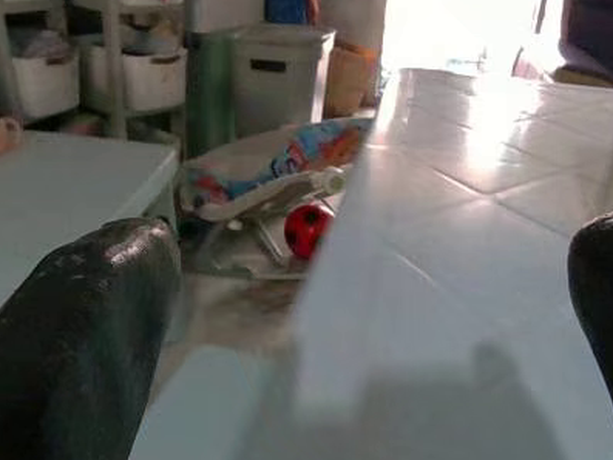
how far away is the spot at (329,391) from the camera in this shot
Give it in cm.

22.5

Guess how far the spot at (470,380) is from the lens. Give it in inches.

9.4

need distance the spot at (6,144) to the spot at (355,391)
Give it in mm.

1019

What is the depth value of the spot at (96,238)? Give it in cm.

8.8

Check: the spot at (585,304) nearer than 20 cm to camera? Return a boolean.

True

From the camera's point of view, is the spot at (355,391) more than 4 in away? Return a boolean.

True

